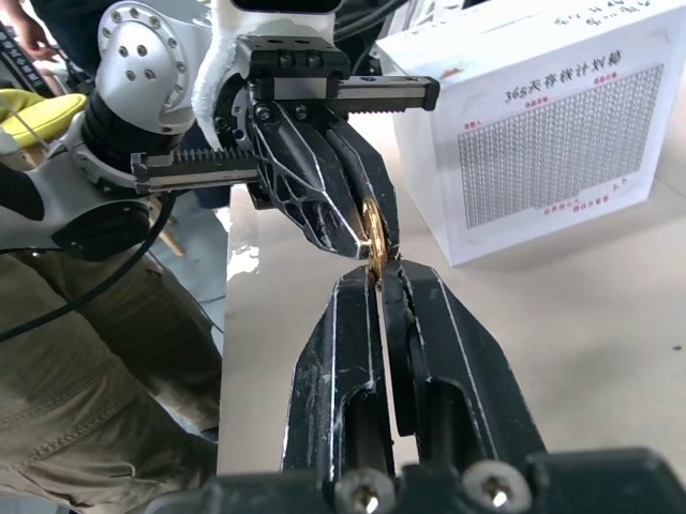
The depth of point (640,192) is 34 cm.
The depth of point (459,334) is 7 cm.
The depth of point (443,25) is 31 cm.
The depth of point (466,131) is 26 cm.
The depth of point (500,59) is 24 cm.
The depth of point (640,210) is 36 cm.
